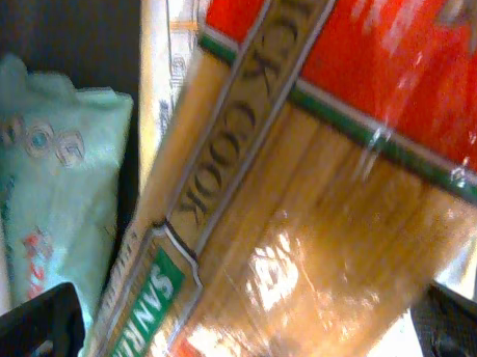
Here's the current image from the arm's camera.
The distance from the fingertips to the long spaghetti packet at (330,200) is four centimetres.
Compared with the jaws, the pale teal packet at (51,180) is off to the left.
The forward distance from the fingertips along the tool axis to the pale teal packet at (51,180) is five centimetres.
